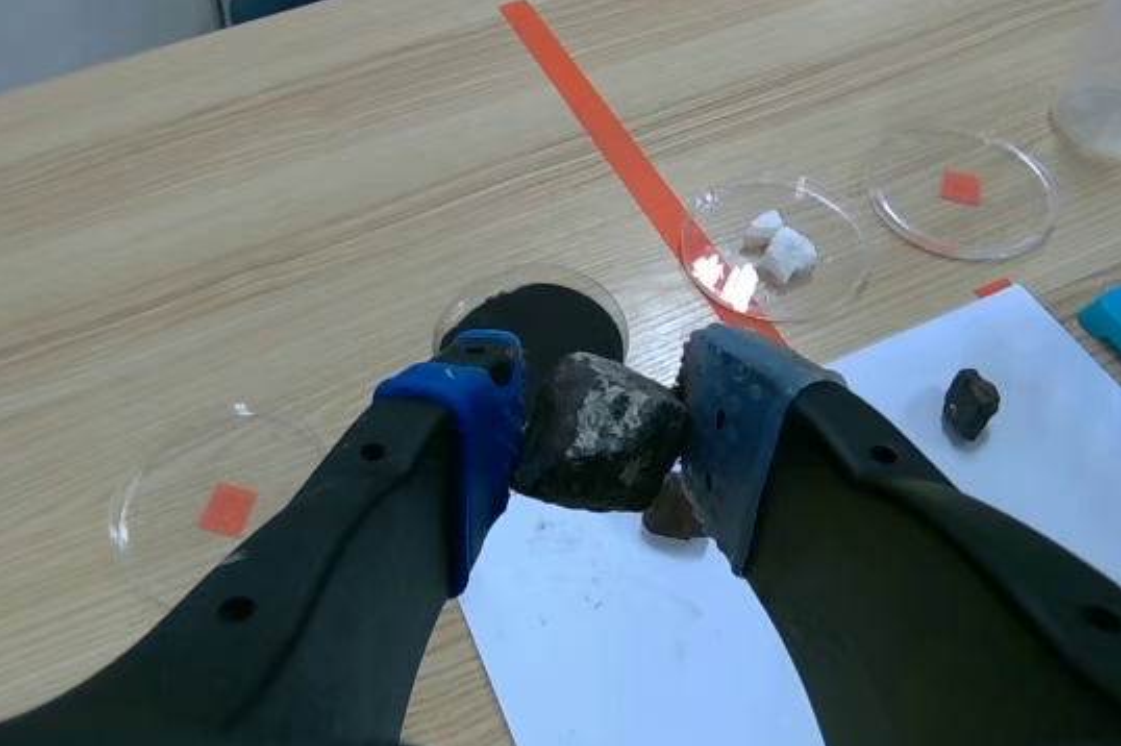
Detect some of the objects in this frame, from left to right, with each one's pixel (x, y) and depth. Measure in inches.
clear petri dish: [213, 480], 13.5 in
blue plastic object: [488, 415], 4.7 in
black powder: [551, 321], 14.8 in
clear petri dish: [555, 311], 15.0 in
clear petri dish: [713, 253], 15.7 in
white stone: [761, 230], 15.4 in
white stone: [788, 255], 15.0 in
clear petri dish: [957, 194], 16.3 in

